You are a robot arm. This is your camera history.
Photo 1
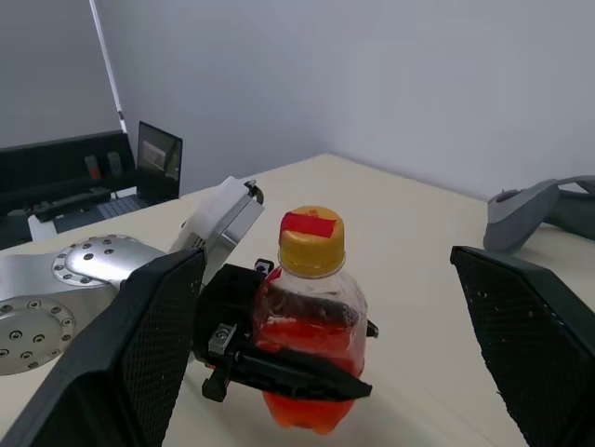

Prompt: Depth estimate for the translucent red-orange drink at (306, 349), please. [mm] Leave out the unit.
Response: 184

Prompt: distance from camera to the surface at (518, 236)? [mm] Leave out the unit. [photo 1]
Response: 441

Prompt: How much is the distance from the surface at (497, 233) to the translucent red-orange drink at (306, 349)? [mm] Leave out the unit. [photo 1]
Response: 372

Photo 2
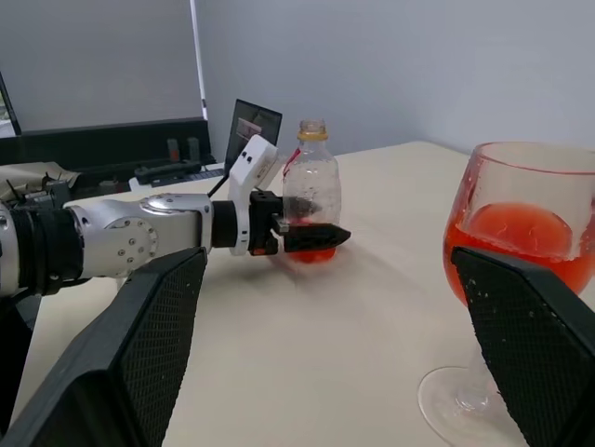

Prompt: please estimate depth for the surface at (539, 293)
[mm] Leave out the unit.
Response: 69

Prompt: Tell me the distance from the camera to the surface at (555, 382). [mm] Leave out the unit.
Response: 64

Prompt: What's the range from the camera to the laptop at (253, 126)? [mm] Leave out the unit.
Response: 871

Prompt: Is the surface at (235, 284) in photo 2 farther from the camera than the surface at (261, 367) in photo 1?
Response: yes

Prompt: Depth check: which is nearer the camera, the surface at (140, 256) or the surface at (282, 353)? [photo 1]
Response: surface at (282, 353)

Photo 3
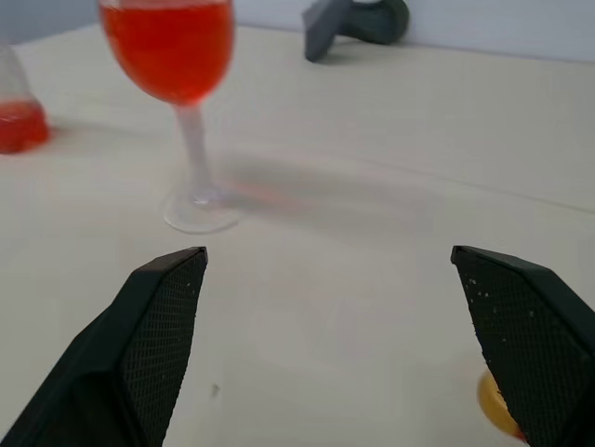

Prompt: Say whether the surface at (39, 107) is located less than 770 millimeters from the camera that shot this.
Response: yes

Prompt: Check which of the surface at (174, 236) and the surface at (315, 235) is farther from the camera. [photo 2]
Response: surface at (315, 235)

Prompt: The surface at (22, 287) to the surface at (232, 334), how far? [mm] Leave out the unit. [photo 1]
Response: 112

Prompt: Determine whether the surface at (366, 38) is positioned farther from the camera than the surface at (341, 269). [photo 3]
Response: yes

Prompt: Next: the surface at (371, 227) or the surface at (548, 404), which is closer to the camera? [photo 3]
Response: surface at (548, 404)

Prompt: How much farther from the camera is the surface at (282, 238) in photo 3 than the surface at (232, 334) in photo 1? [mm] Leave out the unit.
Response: 99

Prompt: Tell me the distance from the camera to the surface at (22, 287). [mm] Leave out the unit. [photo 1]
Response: 189

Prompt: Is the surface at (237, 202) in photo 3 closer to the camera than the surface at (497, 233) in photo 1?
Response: yes

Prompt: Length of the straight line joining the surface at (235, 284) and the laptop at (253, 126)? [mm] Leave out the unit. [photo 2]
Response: 555

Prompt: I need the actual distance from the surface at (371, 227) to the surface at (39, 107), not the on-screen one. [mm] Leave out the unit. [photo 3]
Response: 378

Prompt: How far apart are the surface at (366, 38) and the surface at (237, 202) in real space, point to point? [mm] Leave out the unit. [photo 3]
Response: 434

